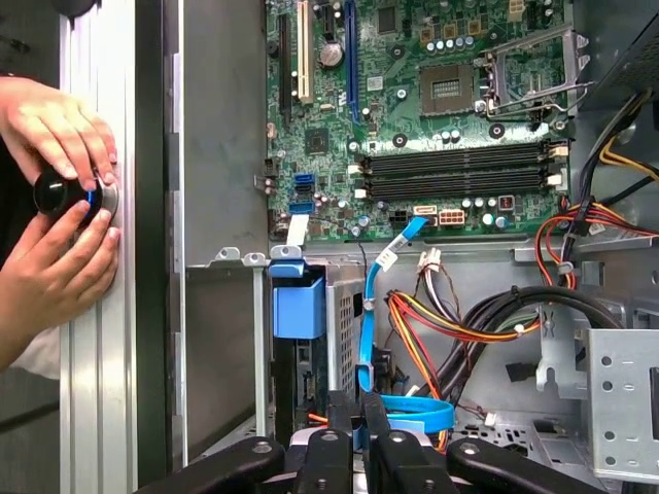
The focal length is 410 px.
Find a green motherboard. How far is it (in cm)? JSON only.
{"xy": [385, 139], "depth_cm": 33.7}
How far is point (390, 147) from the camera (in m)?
0.34
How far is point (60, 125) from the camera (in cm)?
39.2
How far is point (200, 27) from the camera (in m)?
0.28
